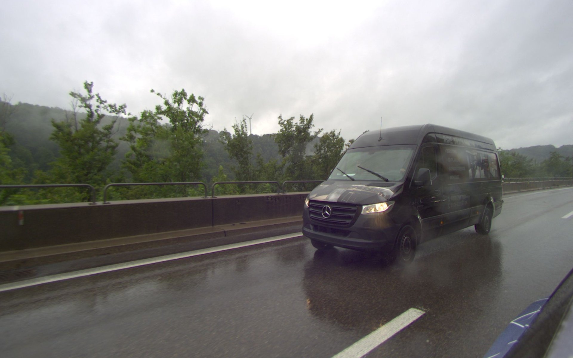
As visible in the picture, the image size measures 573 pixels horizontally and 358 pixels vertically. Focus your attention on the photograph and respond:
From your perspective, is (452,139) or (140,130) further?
(140,130)

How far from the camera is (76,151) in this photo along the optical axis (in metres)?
16.6

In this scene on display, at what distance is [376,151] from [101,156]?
51.4 feet

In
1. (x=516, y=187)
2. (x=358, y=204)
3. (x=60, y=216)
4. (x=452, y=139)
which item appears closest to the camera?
(x=358, y=204)

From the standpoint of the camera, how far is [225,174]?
644 inches

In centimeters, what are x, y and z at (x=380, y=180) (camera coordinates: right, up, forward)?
(170, -9, 516)

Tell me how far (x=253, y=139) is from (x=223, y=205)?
31.8 ft

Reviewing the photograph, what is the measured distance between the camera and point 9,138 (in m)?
17.2

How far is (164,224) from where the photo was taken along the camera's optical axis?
22.5 feet

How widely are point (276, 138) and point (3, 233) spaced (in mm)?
15073

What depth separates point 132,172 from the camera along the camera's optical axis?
20.6 m

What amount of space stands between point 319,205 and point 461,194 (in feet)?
10.8

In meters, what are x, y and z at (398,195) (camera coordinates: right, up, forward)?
(1.93, -0.31, 4.91)

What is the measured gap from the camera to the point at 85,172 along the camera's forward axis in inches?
648

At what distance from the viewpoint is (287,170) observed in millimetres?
20229

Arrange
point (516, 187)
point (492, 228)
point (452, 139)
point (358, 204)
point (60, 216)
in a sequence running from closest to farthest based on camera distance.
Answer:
1. point (358, 204)
2. point (60, 216)
3. point (452, 139)
4. point (492, 228)
5. point (516, 187)

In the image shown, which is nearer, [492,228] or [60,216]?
[60,216]

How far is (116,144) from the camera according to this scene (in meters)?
18.0

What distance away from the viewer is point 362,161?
6.54m

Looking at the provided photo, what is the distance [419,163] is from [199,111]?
18.7 metres

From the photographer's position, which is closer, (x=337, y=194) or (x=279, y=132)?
(x=337, y=194)

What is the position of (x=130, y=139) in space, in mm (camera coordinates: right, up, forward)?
(-9715, 2215, 18867)

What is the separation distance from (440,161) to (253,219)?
4.98 meters
